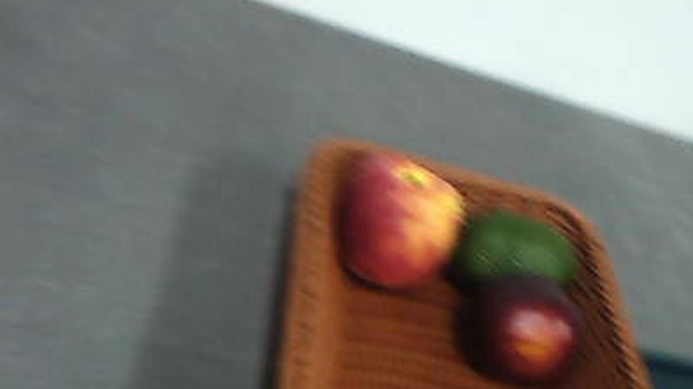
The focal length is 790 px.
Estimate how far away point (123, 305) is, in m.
0.410
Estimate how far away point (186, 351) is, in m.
0.404
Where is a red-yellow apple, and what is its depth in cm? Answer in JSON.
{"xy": [400, 218], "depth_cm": 43.6}
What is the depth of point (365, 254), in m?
0.445
